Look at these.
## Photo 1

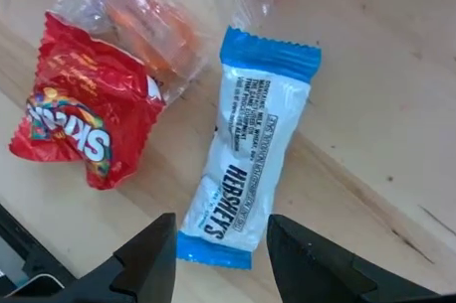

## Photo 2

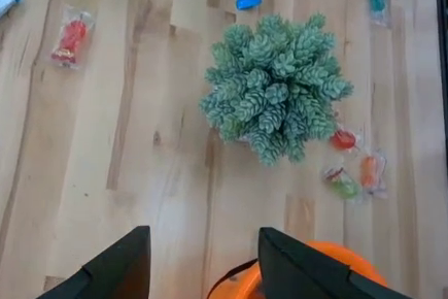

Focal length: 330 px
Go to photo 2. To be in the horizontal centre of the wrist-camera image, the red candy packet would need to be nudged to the right.
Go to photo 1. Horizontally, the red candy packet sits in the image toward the left.
